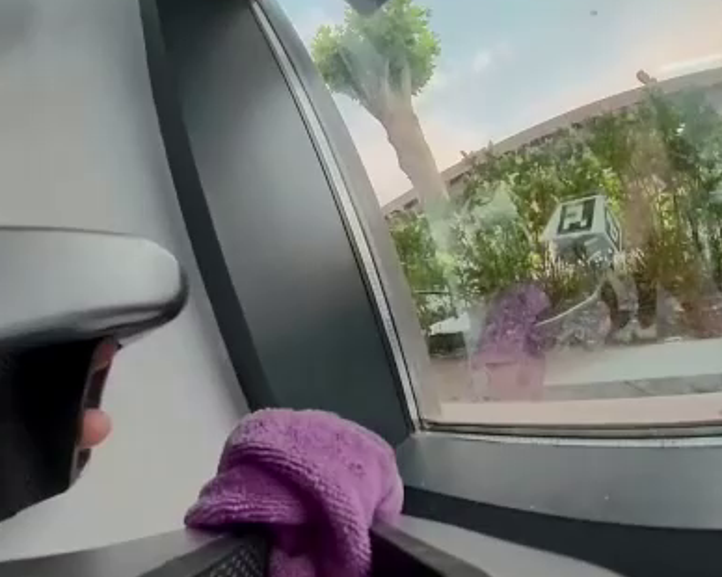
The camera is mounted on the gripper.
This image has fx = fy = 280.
| the cloth @ (307, 507) camera distance | 6.3 centimetres. |
| closer: pixel (497, 490) or pixel (140, 185) | Pixel (497, 490). |
| sensor-to-pixel (334, 257) distance | 21.4 centimetres. |
| pixel (488, 442) observed depth | 18.9 centimetres. |
| sensor-to-pixel (255, 120) distance | 20.4 centimetres. |
| distance pixel (334, 257) to the cloth @ (307, 507) | 17.3 centimetres. |
